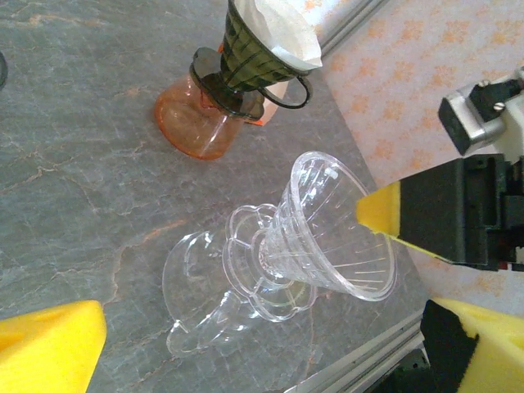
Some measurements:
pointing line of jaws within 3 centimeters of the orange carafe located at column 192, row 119 no
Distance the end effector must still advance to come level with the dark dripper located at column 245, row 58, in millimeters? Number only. 246
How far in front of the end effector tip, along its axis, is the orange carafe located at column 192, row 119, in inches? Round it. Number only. 11
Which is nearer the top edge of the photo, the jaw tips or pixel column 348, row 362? the jaw tips
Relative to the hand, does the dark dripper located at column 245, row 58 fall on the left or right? left
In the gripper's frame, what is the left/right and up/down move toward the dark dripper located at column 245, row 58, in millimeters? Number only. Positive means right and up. -16, 59
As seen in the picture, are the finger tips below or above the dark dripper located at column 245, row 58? below
